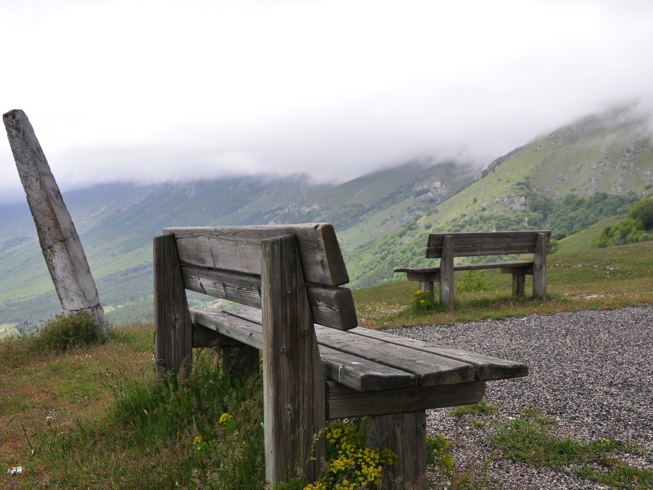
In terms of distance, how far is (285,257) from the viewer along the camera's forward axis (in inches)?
85.5

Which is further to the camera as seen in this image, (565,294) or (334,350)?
(565,294)

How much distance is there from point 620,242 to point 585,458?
74.6 metres

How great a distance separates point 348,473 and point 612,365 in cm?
439

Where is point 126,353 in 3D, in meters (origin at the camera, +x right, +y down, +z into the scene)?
(-2.77, 1.51, 7.05)

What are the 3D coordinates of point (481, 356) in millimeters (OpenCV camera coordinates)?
(801, 579, 2569)

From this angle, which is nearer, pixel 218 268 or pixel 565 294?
pixel 218 268

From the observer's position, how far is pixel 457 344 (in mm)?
6858

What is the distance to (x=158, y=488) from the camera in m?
2.67

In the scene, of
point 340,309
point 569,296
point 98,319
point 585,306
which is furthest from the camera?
point 569,296

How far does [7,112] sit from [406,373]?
825 cm

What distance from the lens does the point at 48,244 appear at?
813cm

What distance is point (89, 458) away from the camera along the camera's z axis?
126 inches

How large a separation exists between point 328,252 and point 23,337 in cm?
819

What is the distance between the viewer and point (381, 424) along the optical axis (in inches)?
95.1

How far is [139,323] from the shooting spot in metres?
10.7

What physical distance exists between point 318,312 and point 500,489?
1533mm

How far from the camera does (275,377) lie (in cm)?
219

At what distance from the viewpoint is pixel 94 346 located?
25.3 feet

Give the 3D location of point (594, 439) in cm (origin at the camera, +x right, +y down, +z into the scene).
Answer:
(185, 135, 341)

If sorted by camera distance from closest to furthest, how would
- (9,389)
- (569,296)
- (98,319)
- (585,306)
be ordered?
(9,389) < (98,319) < (585,306) < (569,296)

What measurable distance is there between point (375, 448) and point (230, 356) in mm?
1804

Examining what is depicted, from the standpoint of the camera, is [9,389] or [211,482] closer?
[211,482]
